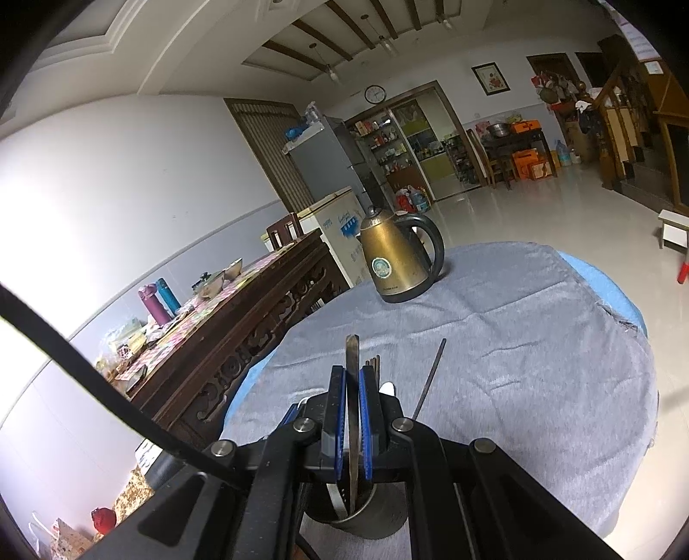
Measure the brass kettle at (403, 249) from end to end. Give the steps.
True span ≈ 21.1 cm
Opposite edges: (389, 210), (420, 294)
Span in the image = √((420 - 389)² + (294 - 210)²) = 90 px
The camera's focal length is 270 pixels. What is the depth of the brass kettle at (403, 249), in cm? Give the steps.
Depth = focal length · true span / span in the image = 270 · 21.1 / 90 = 63.3 cm
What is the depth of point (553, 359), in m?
0.280
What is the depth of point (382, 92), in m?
3.408
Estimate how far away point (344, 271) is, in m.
2.007
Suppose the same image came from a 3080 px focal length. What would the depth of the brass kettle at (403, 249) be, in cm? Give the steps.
Depth = focal length · true span / span in the image = 3080 · 21.1 / 90 = 722.1 cm
